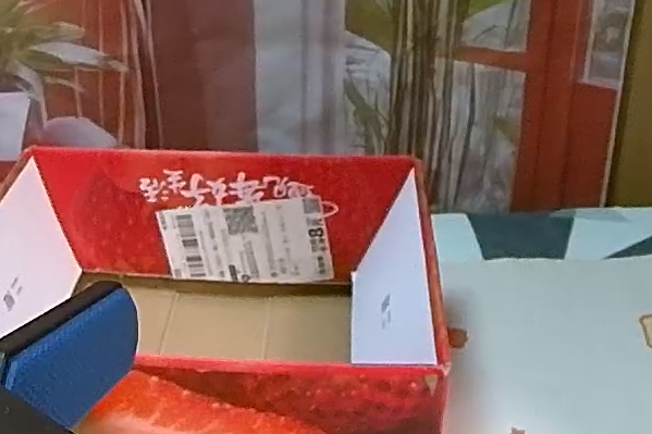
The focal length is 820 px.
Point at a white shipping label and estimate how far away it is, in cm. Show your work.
Location: (271, 240)
Opposite edges: (166, 251), (327, 237)
Size in the image = √((327 - 166)² + (251 - 237)²) = 162 px
True size ≈ 13.0 cm
Distance from the camera = focal length × true size / size in the image = 820 × 13.0 / 162 = 65.8 cm
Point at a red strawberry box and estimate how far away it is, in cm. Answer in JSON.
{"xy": [288, 388], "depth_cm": 39.8}
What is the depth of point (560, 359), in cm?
58.8
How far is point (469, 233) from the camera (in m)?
0.757
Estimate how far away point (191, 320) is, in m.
0.605
